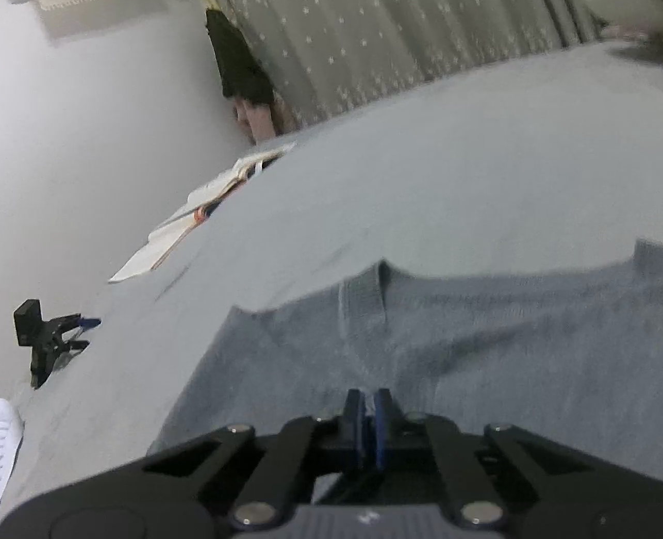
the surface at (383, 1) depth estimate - 173 centimeters.
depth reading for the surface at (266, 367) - 22 centimeters.
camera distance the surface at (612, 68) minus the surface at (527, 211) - 25 centimeters.
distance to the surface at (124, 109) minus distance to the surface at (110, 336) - 115 centimeters.
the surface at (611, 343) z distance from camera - 12 centimeters.
